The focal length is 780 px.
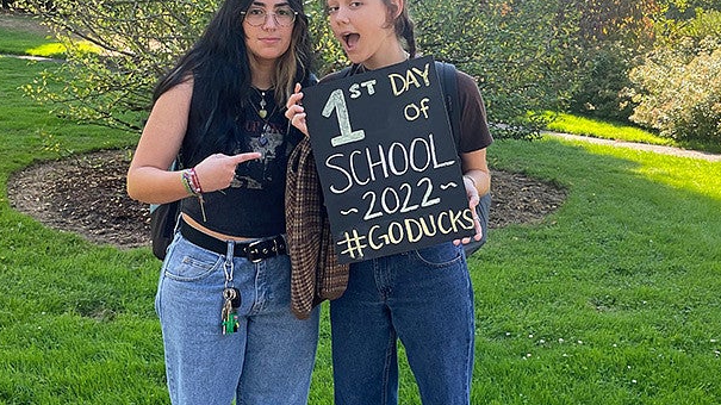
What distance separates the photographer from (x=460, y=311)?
2345 millimetres

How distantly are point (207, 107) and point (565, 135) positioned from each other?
11.4 metres

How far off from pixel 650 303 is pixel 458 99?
342 cm

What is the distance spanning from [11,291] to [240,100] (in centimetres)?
333

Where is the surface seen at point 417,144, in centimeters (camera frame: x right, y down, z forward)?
(16, -16, 220)

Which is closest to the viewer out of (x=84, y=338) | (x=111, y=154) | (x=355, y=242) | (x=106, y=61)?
(x=355, y=242)

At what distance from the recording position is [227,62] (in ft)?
7.15

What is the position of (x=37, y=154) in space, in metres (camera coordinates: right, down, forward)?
(-3.52, -0.53, 8.32)

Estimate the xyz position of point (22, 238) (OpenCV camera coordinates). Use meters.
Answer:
(-2.58, 0.28, 5.82)

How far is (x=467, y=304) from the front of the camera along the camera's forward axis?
93.4 inches

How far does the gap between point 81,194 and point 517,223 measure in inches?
158

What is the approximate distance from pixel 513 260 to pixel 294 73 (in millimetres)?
3964

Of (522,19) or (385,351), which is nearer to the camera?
(385,351)

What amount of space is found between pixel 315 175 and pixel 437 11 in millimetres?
4946

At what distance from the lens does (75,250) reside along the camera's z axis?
224 inches

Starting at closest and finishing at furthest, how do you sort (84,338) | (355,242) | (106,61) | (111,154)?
(355,242)
(84,338)
(106,61)
(111,154)

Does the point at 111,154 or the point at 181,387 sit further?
the point at 111,154

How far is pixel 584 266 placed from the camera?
587 centimetres

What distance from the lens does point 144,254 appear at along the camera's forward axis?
5648 millimetres

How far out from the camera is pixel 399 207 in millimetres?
2204

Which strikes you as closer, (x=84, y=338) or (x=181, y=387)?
(x=181, y=387)

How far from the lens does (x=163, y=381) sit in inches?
150

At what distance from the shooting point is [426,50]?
6937 mm
